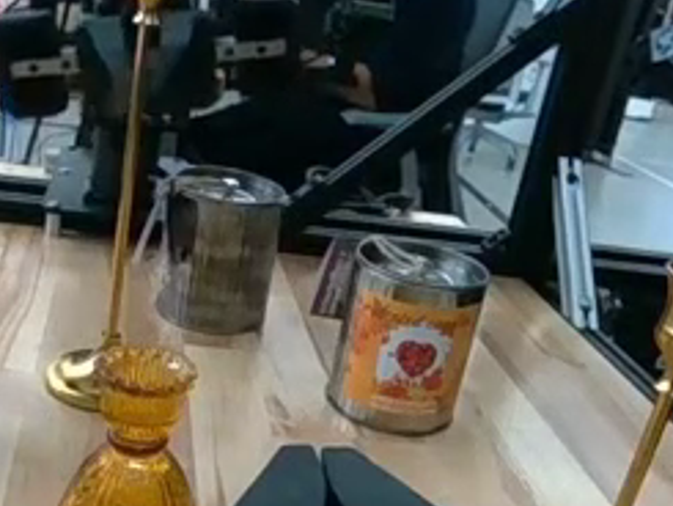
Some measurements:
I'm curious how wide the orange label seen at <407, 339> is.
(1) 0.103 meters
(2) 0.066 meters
2
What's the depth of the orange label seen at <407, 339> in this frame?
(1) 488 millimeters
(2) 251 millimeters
1
